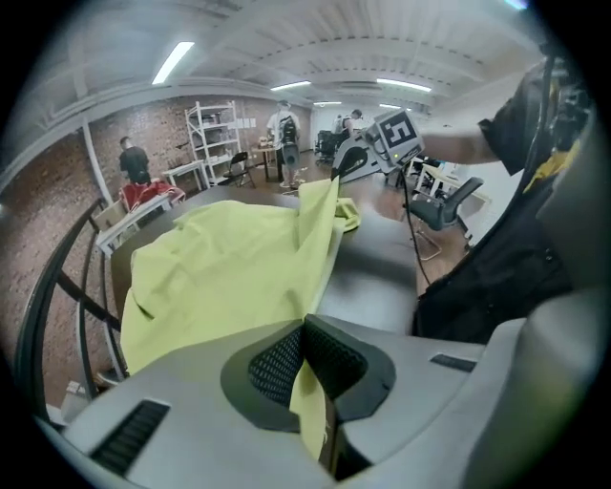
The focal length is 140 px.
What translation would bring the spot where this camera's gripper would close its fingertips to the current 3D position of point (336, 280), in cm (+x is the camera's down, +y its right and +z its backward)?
(3.0, 6.3, -21.2)

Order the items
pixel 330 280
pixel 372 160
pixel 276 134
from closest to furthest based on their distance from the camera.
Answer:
pixel 372 160 < pixel 330 280 < pixel 276 134

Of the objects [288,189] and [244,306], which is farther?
[288,189]

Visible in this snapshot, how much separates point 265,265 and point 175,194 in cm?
132.5

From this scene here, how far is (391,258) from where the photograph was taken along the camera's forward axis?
364mm

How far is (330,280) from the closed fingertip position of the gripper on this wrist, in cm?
22.1

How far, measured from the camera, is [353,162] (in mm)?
295

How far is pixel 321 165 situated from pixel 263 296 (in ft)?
15.239

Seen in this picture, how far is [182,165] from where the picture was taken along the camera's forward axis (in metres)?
2.361

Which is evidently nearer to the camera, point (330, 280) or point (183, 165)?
point (330, 280)

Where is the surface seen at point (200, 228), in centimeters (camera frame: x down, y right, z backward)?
(-5.3, -36.0, -43.2)

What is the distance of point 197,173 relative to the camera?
283.8cm

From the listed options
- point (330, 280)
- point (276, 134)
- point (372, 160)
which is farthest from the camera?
point (276, 134)

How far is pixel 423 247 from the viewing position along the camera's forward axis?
144.3 centimetres

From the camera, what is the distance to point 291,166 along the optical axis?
248.7cm

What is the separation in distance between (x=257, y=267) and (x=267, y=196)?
1.567ft

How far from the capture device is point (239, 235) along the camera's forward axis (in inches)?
16.11

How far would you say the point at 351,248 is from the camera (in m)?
0.392

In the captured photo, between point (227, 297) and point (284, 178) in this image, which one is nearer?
point (227, 297)

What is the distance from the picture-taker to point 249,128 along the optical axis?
3.638 meters

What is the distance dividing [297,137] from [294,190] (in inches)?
38.06

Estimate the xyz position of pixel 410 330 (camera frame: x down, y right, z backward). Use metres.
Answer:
(0.174, 0.210, -0.224)

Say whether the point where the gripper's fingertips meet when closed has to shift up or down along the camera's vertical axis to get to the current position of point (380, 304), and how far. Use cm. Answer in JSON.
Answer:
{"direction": "down", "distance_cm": 7.5}

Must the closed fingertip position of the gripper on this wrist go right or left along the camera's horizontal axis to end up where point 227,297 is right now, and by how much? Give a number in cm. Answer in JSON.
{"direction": "left", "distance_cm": 17.6}

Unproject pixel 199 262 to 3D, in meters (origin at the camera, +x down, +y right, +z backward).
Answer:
(0.049, -0.289, -0.338)

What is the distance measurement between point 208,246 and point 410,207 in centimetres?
160.0

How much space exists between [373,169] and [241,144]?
491.9 centimetres
